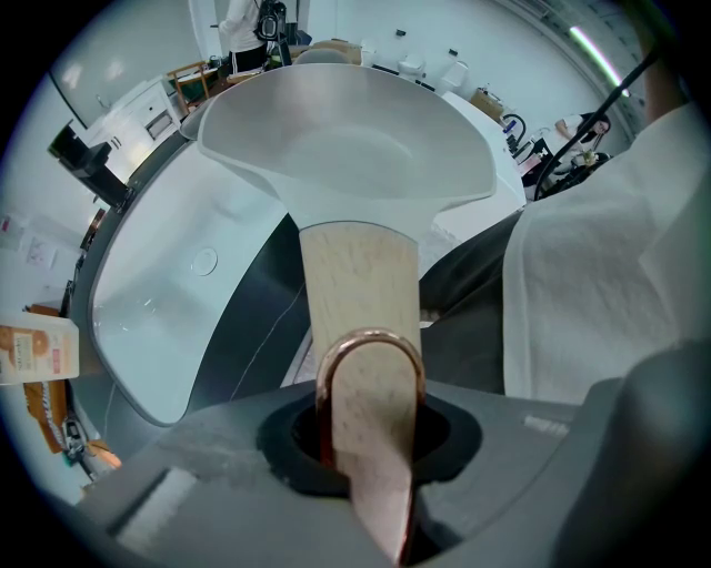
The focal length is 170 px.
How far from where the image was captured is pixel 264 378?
0.15 meters

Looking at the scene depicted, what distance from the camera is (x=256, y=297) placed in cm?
17.6

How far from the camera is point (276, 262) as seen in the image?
0.637 feet

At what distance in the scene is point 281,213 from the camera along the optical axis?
252mm

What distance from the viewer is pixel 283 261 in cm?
19.7

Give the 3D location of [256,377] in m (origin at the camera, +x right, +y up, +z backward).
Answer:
(-0.110, -0.100, -0.152)

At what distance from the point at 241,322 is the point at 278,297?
0.169 feet

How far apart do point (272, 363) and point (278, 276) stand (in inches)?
3.89

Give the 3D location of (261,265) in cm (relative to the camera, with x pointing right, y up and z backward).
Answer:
(-11.8, 2.5, -19.0)

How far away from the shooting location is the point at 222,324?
16.2 cm

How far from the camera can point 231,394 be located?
0.461 ft

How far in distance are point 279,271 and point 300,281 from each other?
29mm

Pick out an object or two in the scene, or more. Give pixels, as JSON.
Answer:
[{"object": "pale wooden handle", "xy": [359, 294]}]

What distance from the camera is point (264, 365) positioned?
157 mm

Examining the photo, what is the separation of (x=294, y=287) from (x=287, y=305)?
0.074 ft
